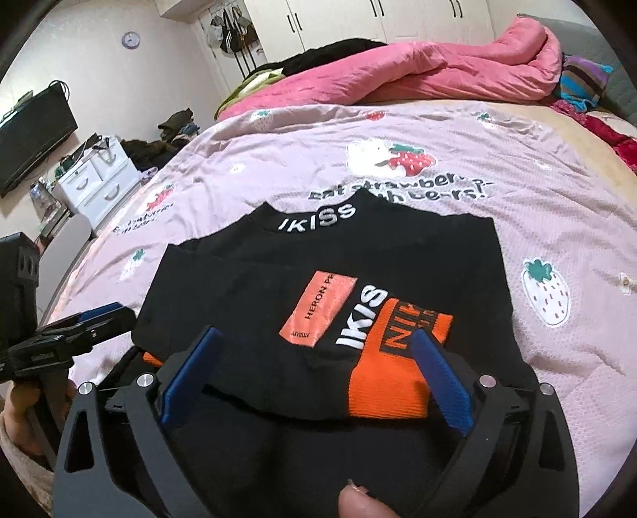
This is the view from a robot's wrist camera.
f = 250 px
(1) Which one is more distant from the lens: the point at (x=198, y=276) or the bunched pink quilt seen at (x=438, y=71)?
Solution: the bunched pink quilt seen at (x=438, y=71)
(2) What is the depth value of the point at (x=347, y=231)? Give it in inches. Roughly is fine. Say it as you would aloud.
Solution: ten inches
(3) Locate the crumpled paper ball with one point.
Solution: not visible
